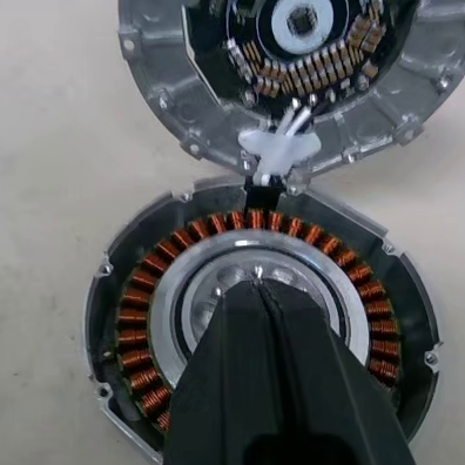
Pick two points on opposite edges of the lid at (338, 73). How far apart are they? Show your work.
Real span ≈ 8.9 cm
Edges: (133, 73), (464, 73)
Apparent span = 464 − 133 = 331 px
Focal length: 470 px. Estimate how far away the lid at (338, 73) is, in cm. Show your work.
Distance = focal length × real span / apparent span = 470 × 8.9 / 331 = 12.6 cm
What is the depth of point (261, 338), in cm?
7.3
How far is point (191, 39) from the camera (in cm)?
12.1
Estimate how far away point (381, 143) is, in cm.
13.9
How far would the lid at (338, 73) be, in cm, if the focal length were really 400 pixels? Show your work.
Distance = focal length × real span / apparent span = 400 × 8.9 / 331 = 10.8 cm
